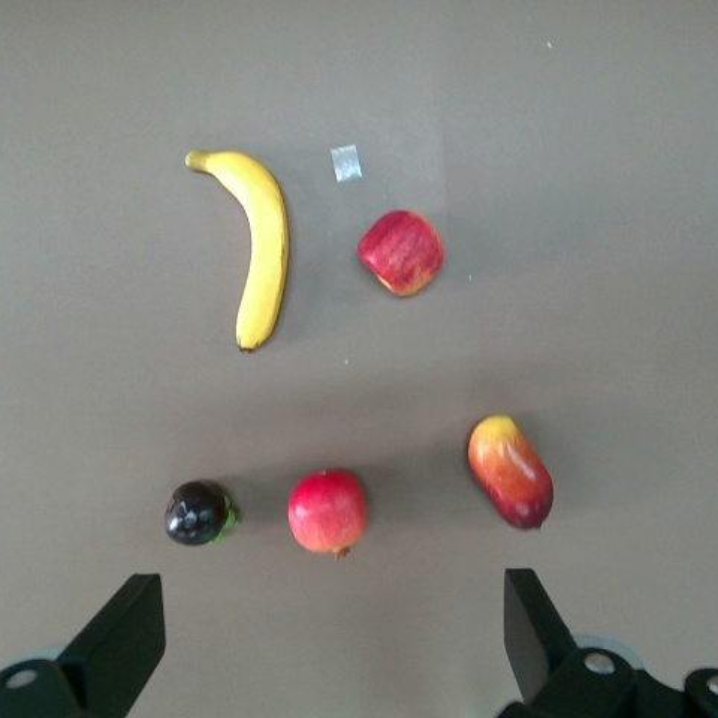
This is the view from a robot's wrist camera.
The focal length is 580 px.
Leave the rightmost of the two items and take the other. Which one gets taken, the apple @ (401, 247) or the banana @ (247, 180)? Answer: The banana.
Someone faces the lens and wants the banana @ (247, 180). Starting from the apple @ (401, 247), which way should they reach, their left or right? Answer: Right.
